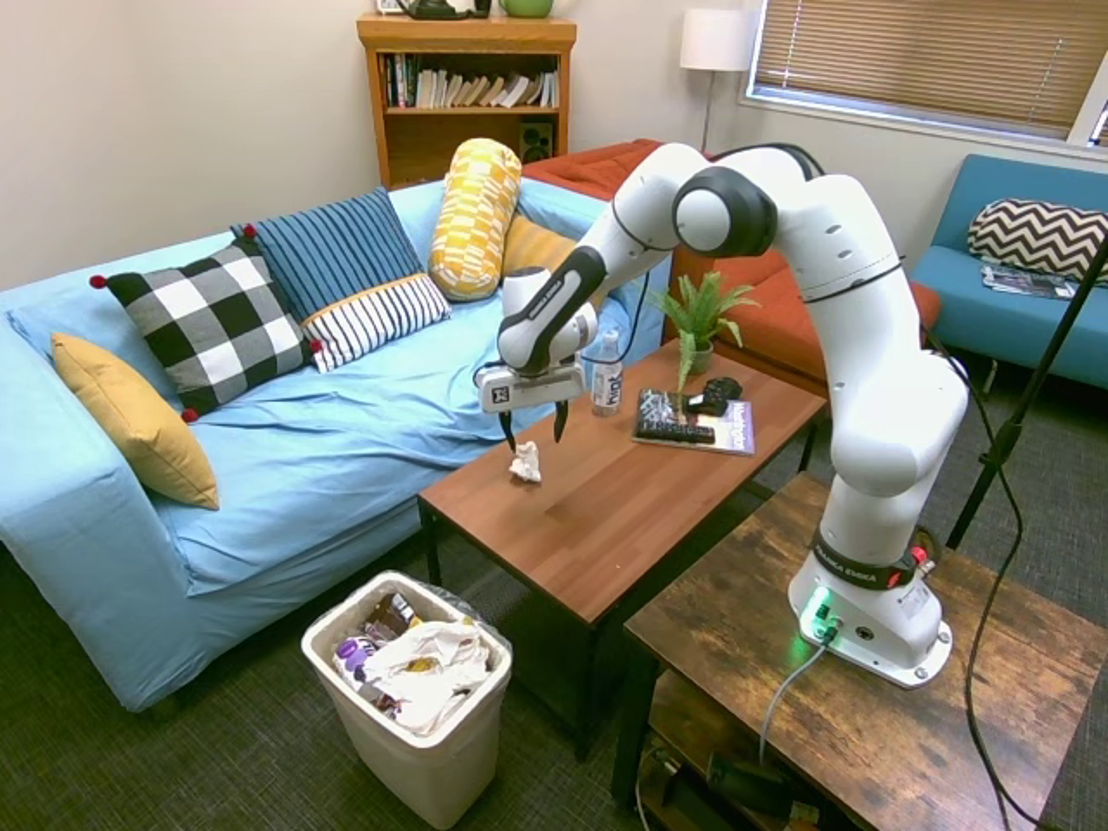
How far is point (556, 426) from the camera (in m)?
1.311
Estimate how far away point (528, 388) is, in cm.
124.3
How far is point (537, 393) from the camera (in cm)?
125.3
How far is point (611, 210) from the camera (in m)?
0.927
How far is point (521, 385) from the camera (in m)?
1.238
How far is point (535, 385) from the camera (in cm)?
124.7
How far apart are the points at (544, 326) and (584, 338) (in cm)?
11.7
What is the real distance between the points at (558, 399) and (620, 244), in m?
0.410
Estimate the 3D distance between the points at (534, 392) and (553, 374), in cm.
4.7
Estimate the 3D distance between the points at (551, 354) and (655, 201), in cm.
28.7
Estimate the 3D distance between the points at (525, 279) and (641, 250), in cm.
26.0
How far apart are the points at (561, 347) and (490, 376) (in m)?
0.189
